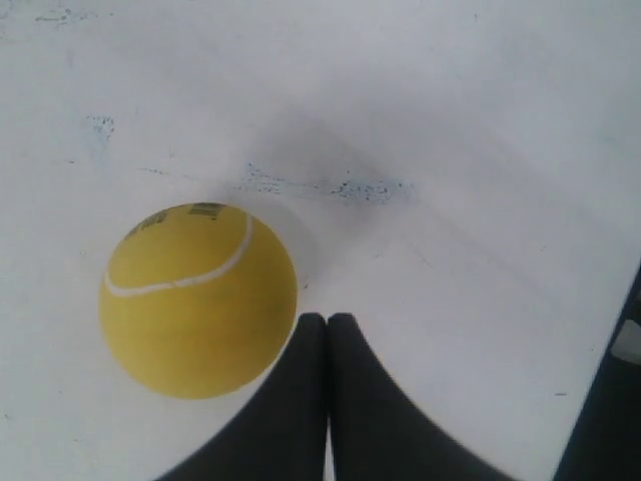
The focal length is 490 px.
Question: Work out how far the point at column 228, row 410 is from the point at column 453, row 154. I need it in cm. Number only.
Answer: 14.4

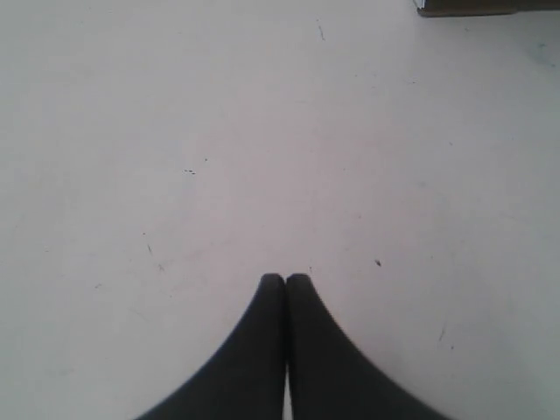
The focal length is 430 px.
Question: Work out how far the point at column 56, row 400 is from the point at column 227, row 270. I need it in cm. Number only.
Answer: 10.1

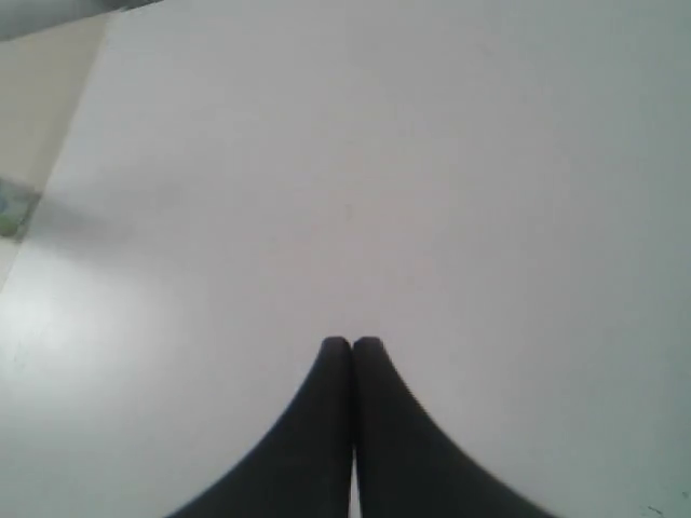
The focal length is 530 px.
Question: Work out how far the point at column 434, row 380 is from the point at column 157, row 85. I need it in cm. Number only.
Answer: 44.3

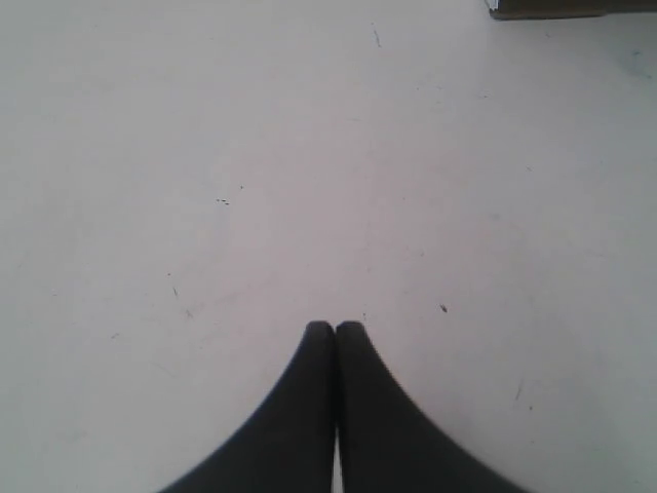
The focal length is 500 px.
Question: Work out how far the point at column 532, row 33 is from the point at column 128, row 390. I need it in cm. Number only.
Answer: 42.8

